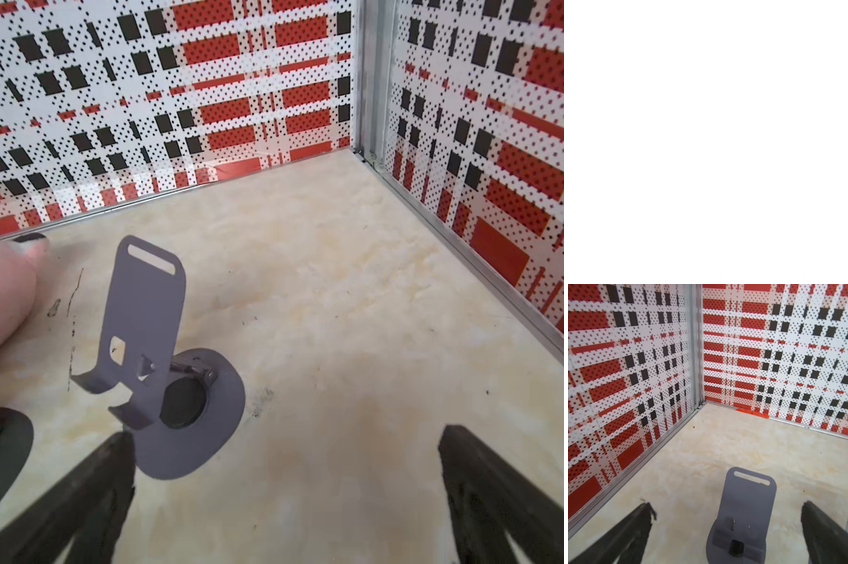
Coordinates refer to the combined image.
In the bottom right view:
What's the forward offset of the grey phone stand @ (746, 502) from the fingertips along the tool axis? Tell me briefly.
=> 6.2 cm from the fingertips.
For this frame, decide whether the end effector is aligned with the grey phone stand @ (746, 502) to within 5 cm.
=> no
